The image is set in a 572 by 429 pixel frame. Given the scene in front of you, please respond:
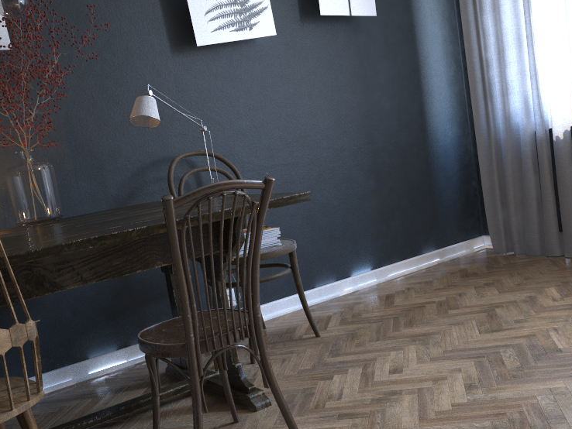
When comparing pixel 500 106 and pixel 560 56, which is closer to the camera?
pixel 560 56

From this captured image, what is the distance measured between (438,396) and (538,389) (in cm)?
31

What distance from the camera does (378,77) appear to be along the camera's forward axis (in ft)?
13.3

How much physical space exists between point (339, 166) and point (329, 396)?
178 cm

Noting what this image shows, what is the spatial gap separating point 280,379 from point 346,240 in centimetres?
143

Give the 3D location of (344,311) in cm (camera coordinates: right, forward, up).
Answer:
(30, 349, -50)

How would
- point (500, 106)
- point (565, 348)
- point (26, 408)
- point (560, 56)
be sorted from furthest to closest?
point (500, 106) → point (560, 56) → point (565, 348) → point (26, 408)

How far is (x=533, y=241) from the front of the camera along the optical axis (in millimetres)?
4042

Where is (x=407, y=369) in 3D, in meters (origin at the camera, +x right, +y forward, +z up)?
(0.45, 2.51, -0.57)

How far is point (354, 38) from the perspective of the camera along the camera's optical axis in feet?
13.0

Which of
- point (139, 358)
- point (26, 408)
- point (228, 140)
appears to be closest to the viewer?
point (26, 408)

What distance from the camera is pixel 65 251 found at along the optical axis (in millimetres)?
1784

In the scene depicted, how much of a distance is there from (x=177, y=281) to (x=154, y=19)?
73.9 inches

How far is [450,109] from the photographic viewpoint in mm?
4415

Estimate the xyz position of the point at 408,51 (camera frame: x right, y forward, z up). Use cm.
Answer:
(75, 420, 99)

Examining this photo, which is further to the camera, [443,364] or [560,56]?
[560,56]

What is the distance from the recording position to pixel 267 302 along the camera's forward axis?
361 cm

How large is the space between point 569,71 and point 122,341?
272cm

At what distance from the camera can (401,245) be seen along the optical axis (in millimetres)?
4164

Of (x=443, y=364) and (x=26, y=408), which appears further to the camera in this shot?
(x=443, y=364)

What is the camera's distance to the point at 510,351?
251cm

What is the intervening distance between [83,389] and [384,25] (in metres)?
2.63

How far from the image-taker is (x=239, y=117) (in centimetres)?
353
